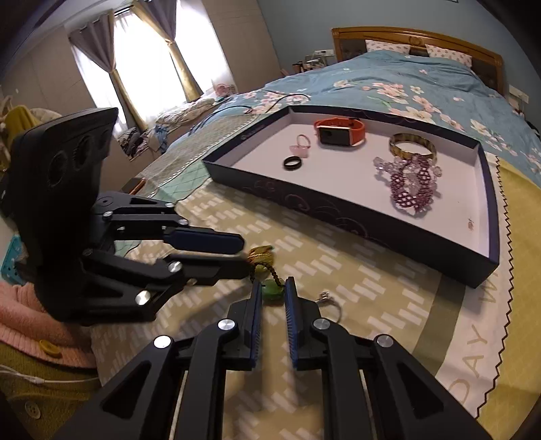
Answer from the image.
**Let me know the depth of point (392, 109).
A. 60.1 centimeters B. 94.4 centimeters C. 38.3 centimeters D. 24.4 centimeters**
C

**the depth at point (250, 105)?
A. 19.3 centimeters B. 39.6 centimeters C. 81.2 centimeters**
C

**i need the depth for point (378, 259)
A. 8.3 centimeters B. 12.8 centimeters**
B

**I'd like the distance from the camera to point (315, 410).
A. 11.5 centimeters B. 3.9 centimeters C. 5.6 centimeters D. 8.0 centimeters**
D

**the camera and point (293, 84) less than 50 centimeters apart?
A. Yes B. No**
B

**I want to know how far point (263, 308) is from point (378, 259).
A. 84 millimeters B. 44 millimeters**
A

